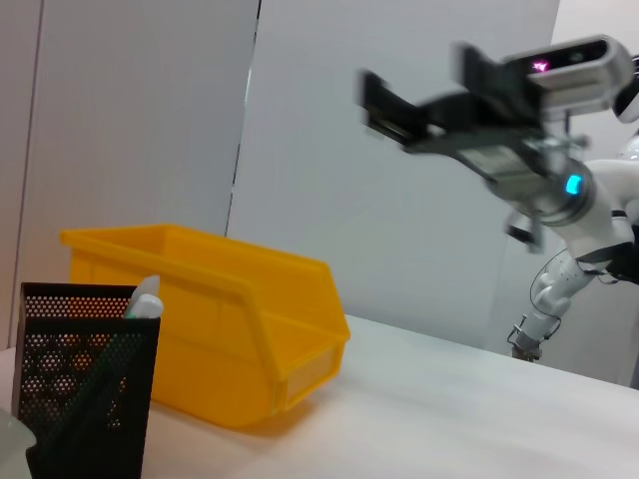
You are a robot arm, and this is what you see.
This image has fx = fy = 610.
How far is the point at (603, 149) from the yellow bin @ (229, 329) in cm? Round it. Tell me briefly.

231 cm or so.

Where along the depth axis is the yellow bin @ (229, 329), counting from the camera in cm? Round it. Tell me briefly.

The camera is 45 cm from the yellow bin @ (229, 329).

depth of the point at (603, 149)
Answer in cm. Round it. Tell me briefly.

Roughly 238 cm from the viewpoint.

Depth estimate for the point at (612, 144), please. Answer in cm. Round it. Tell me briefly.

Looks like 236 cm.

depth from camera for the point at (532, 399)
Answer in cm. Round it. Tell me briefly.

It's roughly 65 cm from the lens.

